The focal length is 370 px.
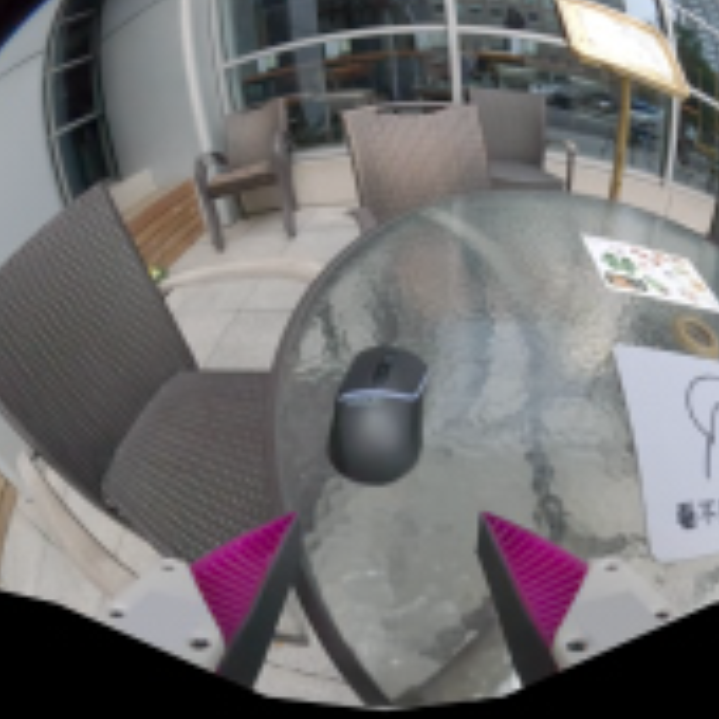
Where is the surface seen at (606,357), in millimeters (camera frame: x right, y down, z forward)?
(226, -4, 286)

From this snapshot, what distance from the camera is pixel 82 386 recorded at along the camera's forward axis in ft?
2.083

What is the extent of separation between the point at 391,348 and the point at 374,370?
3.4cm

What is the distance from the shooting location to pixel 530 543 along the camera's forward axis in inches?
4.25

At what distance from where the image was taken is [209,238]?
2669 mm

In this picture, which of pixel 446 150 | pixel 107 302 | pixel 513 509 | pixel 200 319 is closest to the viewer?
pixel 513 509

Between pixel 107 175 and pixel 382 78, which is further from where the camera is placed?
pixel 107 175

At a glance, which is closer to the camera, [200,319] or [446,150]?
[446,150]

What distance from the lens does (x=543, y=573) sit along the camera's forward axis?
3.51 inches

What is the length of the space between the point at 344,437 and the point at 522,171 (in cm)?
215.7

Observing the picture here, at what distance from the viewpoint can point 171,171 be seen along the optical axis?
243.1 centimetres

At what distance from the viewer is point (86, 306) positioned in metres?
0.630

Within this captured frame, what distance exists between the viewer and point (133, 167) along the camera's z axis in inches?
95.46

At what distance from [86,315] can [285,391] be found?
0.638 meters

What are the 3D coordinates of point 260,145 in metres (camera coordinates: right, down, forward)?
(-0.751, -1.564, 2.313)

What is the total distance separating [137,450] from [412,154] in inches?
46.63

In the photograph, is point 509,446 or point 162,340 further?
point 162,340

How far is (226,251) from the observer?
240.4 cm

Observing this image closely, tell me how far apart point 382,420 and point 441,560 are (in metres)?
0.096

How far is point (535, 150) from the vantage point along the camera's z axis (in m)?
1.897

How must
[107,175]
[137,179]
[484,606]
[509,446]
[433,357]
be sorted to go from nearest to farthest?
1. [484,606]
2. [509,446]
3. [433,357]
4. [137,179]
5. [107,175]

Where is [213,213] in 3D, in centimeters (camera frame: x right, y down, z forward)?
(-100.1, -99.3, 223.9)

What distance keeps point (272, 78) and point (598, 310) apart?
10.486 feet
